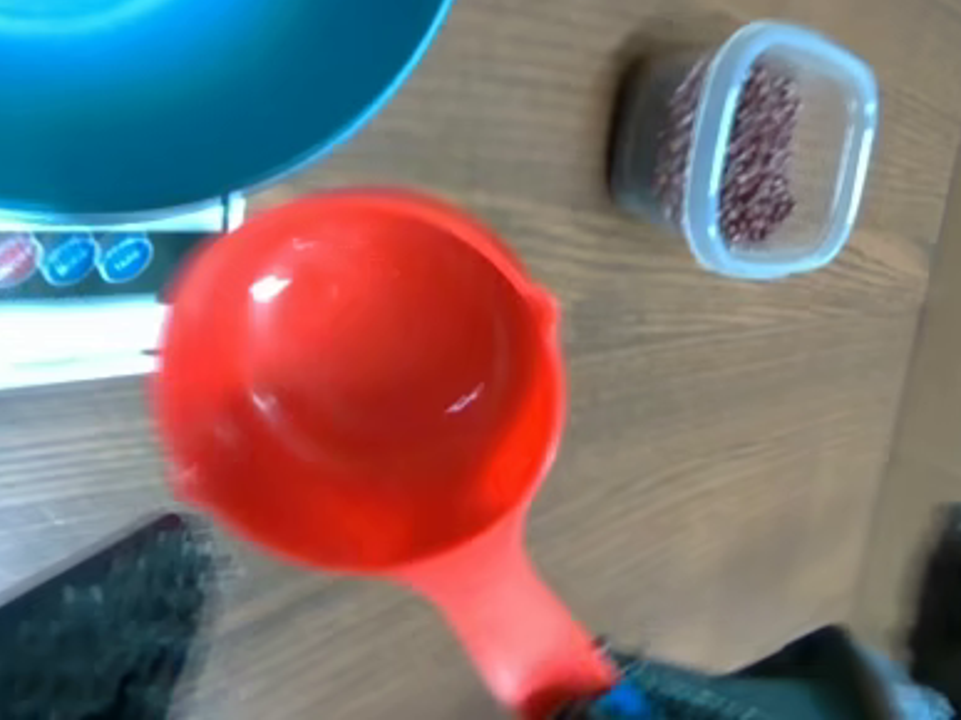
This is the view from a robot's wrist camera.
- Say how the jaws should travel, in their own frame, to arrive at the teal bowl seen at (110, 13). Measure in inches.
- 4.5 in to the left, 1.7 in up and 5.3 in forward
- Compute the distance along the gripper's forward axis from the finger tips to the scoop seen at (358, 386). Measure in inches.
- approximately 2.0 in
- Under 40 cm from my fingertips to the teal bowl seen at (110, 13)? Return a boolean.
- true
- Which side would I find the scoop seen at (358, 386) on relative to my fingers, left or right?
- left
